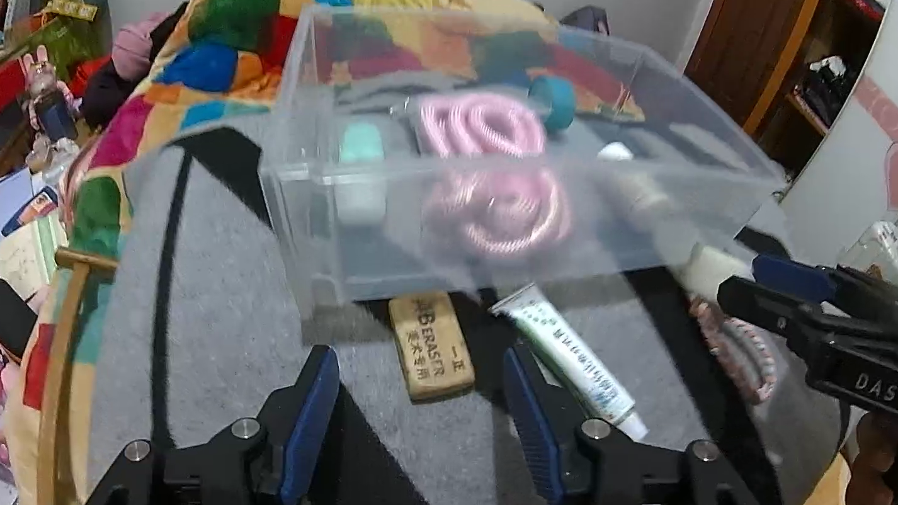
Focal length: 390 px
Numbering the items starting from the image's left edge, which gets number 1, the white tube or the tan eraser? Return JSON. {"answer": "the tan eraser"}
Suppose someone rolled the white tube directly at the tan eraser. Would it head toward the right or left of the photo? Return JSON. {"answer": "left"}
